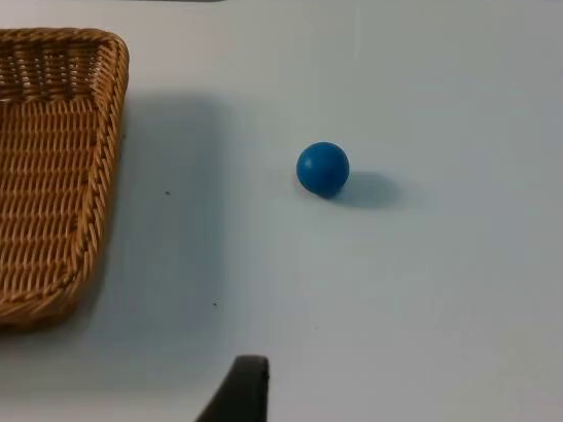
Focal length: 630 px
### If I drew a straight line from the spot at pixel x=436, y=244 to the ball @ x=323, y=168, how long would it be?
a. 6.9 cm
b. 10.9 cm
b

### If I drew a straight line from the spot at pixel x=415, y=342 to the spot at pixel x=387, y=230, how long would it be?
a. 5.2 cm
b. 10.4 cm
b

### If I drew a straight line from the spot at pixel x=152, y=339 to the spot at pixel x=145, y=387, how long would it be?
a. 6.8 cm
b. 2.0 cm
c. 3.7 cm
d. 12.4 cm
c

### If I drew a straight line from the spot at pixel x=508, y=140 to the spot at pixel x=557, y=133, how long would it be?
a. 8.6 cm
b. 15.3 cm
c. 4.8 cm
c

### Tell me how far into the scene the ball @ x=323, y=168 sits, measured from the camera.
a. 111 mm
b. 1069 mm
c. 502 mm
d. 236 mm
c

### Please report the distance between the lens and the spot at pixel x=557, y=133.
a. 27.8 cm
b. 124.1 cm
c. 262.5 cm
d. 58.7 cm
d

